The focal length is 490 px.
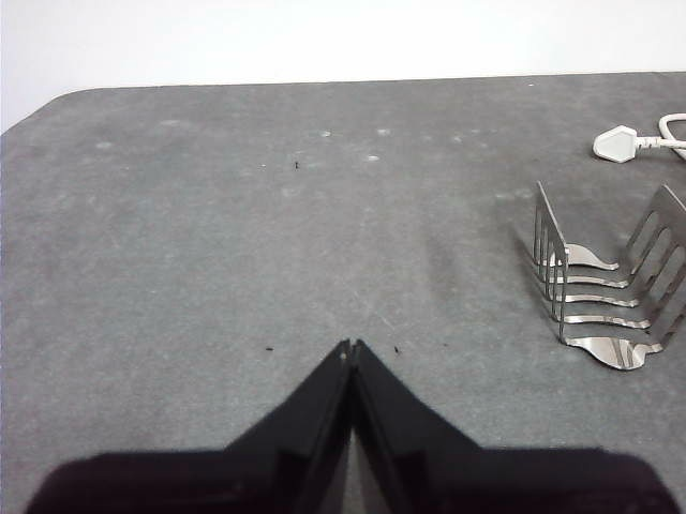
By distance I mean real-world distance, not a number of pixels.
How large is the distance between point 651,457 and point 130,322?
0.287m

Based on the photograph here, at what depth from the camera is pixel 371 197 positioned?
0.426 meters

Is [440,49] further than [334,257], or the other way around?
[440,49]

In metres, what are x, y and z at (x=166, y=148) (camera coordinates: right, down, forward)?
(-0.199, -0.118, 0.527)

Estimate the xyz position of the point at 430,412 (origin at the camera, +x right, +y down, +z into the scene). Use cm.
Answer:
(1.5, 2.9, 9.1)

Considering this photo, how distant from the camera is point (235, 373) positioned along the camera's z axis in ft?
0.871

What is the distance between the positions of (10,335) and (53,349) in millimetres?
35

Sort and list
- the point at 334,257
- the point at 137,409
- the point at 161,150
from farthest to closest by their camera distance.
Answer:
the point at 161,150, the point at 334,257, the point at 137,409

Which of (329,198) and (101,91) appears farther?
(101,91)

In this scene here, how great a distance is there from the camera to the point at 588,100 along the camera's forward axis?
0.624m

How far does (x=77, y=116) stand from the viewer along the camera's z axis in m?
0.623

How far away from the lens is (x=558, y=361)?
0.879 feet

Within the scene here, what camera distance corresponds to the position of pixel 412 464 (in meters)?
0.061

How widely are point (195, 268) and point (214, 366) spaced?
9.9 cm

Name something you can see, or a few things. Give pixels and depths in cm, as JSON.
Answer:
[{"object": "white plug", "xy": [617, 142], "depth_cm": 47.1}]

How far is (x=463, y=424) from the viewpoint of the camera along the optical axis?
0.775ft

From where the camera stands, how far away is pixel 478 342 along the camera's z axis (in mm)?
281

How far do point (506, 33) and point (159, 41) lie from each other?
1.594ft
